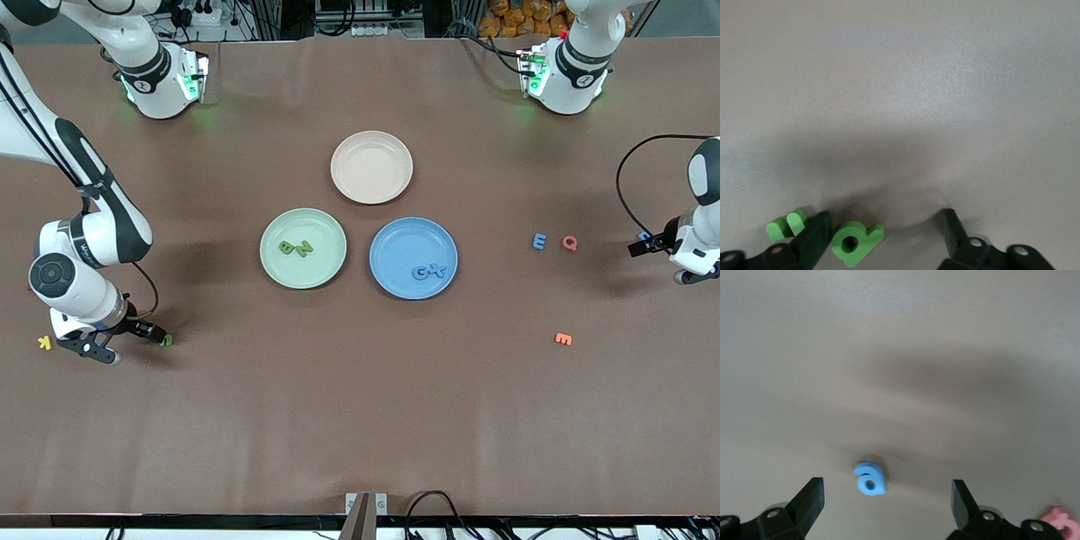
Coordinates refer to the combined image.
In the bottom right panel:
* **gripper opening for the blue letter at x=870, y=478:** 0.03 m.
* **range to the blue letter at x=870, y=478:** 0.20 m.
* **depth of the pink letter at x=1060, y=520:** 0.19 m.
